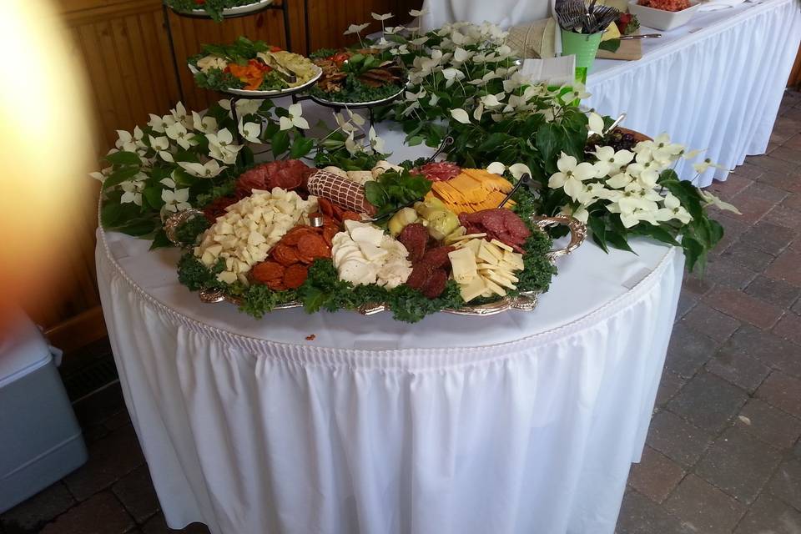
- which one is more distant the floral arrangement @ (547, 140) or the silver serving platter @ (371, 309)
Use a full sentence.
- Looking at the floral arrangement @ (547, 140) and the silver serving platter @ (371, 309), the one further back is the floral arrangement.
- depth from camera for the leafy green garnish @ (395, 191)
Round it. Use a full sentence.
- The range from the camera to the leafy green garnish @ (395, 191) is 143 cm.
- What's nearer the camera in this picture, the salami roll or the napkin @ (551, 69)? Use a full sentence.
- Between the salami roll and the napkin @ (551, 69), the one closer to the camera is the salami roll.
- Estimate the camera's range to point (506, 184). Round it. Use a full sentence.
- From where the picture was taken, point (506, 184) is about 149 cm away.
- How far away from the viewer does point (321, 366) sit? Round it. Use a full sentence.
- Point (321, 366) is at a depth of 129 cm.
- Tell me how far into the scene point (637, 165) sits, measured from the camera. Round it. Use a full sentence.
- Point (637, 165) sits 145 cm from the camera.
